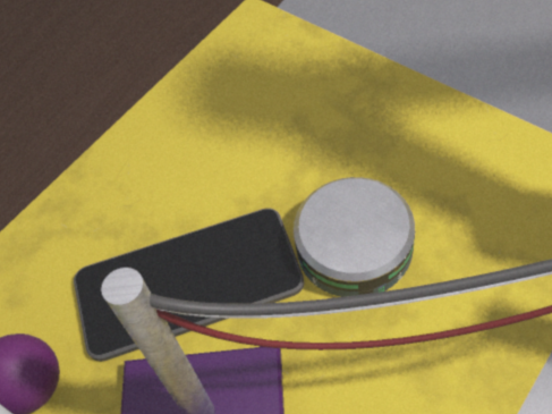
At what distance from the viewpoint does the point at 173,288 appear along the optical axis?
53.1cm

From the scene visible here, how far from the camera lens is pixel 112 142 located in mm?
621

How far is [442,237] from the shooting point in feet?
1.767

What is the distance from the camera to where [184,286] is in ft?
1.743

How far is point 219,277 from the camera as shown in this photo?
0.532m

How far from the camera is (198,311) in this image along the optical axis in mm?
346

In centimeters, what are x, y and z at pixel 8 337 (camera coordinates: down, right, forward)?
(8.2, -16.7, 48.2)

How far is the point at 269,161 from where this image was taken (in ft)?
1.947

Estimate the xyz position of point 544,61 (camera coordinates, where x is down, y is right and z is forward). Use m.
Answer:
(-0.126, 0.232, 0.624)

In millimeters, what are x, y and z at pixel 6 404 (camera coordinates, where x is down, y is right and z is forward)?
(120, -163, 466)

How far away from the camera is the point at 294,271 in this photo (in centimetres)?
52.8

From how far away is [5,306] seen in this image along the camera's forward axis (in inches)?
21.57
